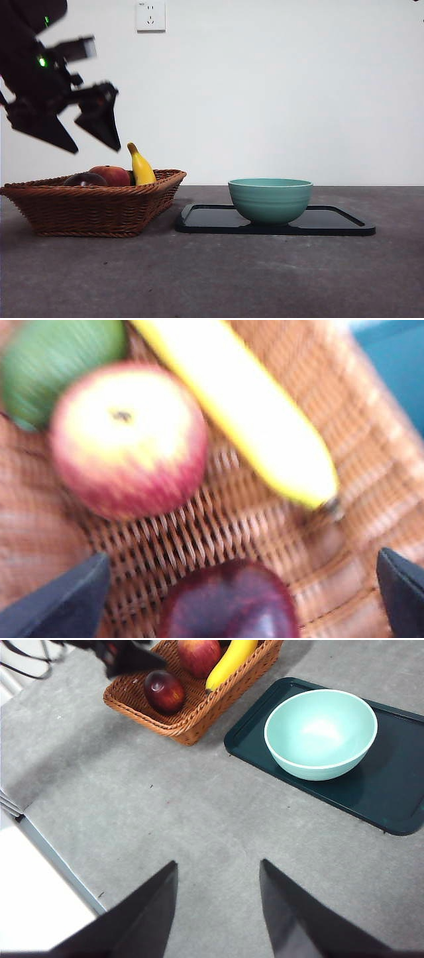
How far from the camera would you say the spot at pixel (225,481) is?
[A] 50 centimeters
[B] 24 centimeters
[B]
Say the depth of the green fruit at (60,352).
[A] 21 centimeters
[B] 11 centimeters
[A]
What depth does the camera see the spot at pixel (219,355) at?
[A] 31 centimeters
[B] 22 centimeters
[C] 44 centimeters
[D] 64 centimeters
[B]
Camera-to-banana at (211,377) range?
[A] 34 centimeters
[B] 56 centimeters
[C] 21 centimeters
[C]
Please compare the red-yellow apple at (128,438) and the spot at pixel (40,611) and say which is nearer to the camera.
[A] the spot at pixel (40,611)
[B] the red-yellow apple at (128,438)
[A]
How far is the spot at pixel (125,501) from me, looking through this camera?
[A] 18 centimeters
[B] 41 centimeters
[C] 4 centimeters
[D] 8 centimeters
[A]
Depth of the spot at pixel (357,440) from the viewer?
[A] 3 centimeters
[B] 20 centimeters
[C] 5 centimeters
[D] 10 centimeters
[B]
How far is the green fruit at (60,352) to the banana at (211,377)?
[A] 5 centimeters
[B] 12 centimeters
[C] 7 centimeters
[C]
